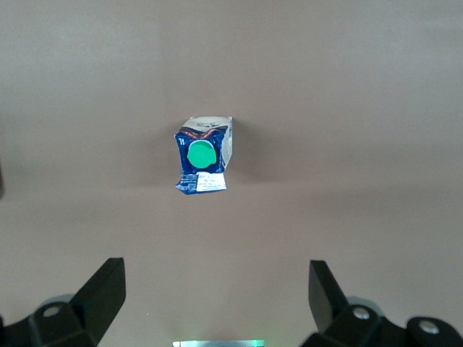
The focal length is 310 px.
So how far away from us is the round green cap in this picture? It's 372 millimeters away.
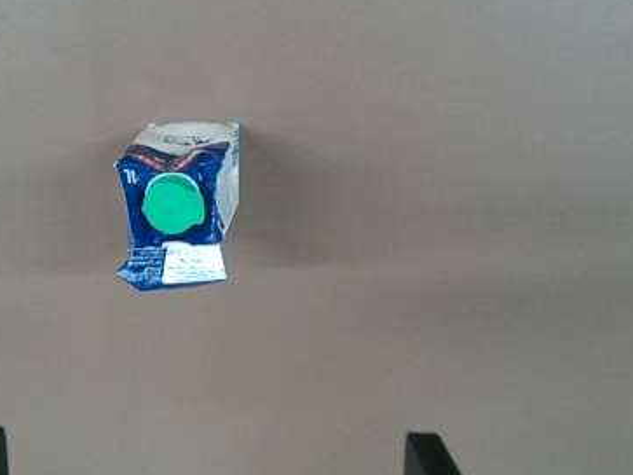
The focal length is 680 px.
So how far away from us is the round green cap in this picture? It's 371 millimeters away.
